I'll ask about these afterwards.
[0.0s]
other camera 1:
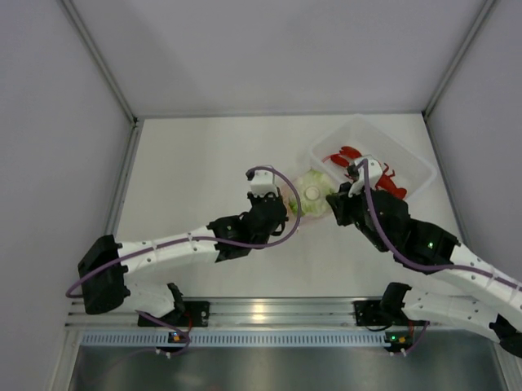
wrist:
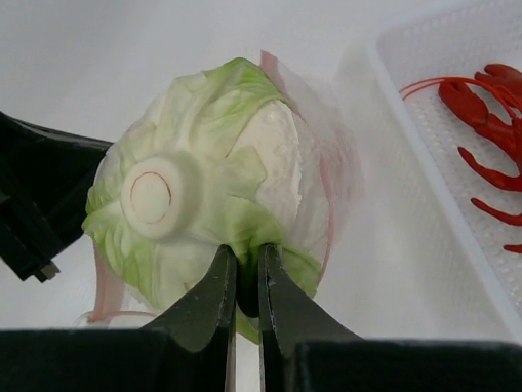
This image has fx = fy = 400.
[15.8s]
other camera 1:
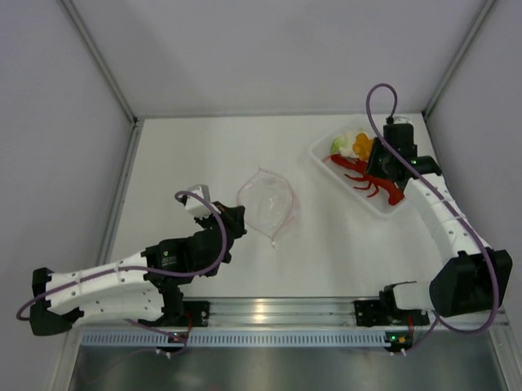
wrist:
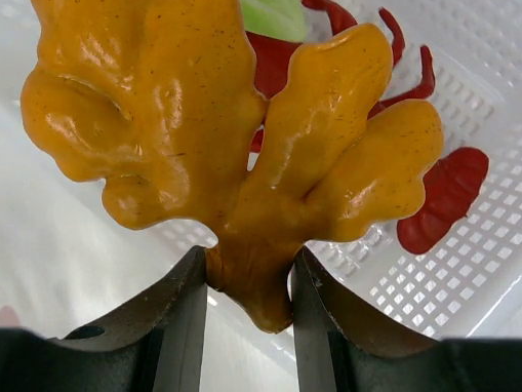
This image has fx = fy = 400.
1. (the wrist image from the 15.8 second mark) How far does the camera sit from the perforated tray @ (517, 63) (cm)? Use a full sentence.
From the lens, the perforated tray @ (517, 63) is about 26.6 cm away.
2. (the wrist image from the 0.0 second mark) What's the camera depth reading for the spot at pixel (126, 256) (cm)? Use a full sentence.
Relative to the camera, the spot at pixel (126, 256) sits at a depth of 16.6 cm.
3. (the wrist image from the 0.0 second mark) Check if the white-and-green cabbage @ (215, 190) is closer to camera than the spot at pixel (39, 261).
yes
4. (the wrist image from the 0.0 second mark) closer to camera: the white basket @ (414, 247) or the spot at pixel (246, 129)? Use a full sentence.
Of the spot at pixel (246, 129) and the white basket @ (414, 247), the one nearer the lens is the spot at pixel (246, 129).
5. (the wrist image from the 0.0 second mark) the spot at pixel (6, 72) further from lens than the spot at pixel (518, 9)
yes
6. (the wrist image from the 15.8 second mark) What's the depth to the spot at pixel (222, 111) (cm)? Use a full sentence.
The distance between the camera and the spot at pixel (222, 111) comes out to 11.3 cm.
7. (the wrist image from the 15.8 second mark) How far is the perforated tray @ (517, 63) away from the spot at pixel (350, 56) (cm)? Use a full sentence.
Measured in 3D, the distance from the perforated tray @ (517, 63) to the spot at pixel (350, 56) is 22.0 cm.
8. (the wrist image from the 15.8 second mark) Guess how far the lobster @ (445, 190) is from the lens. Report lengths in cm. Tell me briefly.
From the lens, the lobster @ (445, 190) is about 26.0 cm away.
